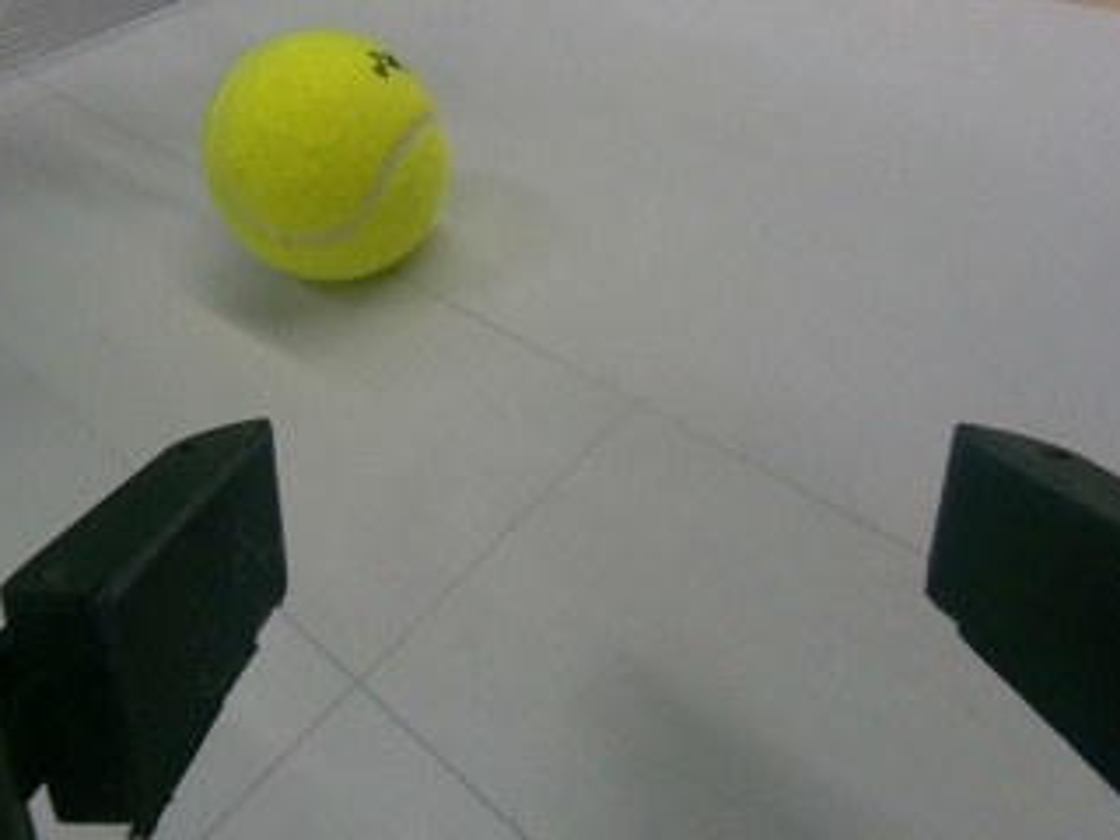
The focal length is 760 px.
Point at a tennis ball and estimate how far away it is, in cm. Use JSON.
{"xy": [320, 138], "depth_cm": 18.6}
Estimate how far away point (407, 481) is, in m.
0.182
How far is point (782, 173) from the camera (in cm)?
25.7
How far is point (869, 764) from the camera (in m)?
0.133
